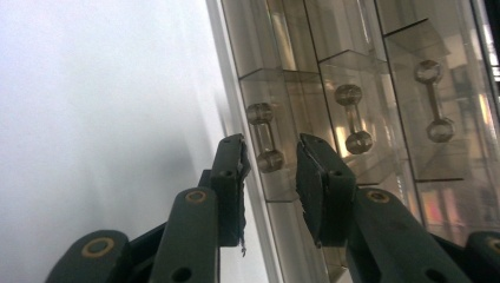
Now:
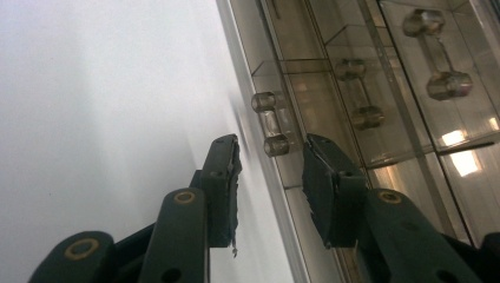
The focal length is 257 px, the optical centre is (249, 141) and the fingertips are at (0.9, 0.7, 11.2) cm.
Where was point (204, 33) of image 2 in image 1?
[190, 21]
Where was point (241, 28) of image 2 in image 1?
[229, 24]
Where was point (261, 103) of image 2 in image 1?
[260, 115]
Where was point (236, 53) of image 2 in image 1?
[222, 50]
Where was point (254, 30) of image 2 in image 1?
[243, 28]
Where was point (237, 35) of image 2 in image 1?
[224, 29]
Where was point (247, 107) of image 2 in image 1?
[232, 114]
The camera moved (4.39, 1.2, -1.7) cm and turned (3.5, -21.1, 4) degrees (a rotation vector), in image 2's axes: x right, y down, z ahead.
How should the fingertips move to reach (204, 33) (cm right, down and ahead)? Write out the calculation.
In image 1: (190, 21)
Lens distortion: small
Without the rotation = (190, 21) rotated by (-3.5, 21.1, -4) degrees = (279, 43)
Shift in x = 279 - 204 = 75 px
Pixels from centre = 279 - 249 = 30 px
Depth = (focal length · move right - pixels from centre · move ahead) / shift = (257 · 4.39 - 30 · (-1.7)) / 75 = (1128.23 - (-51)) / 75 = 1179.23 / 75 = 15.7 cm
Right of the camera = (x - centre x) · depth / focal length = (204 - 249) · 15.7 / 257 = -2.7 cm
Down from the camera = (y - centre y) · depth / focal length = (33 - 141) · 15.7 / 257 = -6.6 cm
From the fingertips = (right, down, depth) - fingertips = (-2.7, -6.6, 15.7) - (0.9, 0.7, 11.2) = (-3.6, -7.3, 4.5) cm
Between the fingers? no
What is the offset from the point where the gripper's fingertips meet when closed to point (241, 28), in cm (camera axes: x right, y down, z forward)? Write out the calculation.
In image 1: (229, 24)
Lens distortion: small
Without the rotation = (229, 24) rotated by (-3.5, 21.1, -4) degrees = (317, 37)
Shift in x = 317 - 241 = 76 px
Pixels from centre = 317 - 249 = 68 px
Depth = (focal length · move right - pixels from centre · move ahead) / shift = (257 · 4.39 - 68 · (-1.7)) / 76 = (1128.23 - (-115.6)) / 76 = 1243.83 / 76 = 16.4 cm
Right of the camera = (x - centre x) · depth / focal length = (241 - 249) · 16.4 / 257 = -0.5 cm
Down from the camera = (y - centre y) · depth / focal length = (28 - 141) · 16.4 / 257 = -7.2 cm
From the fingertips = (right, down, depth) - fingertips = (-0.5, -7.2, 16.4) - (0.9, 0.7, 11.2) = (-1.4, -7.9, 5.2) cm
Between the fingers? no
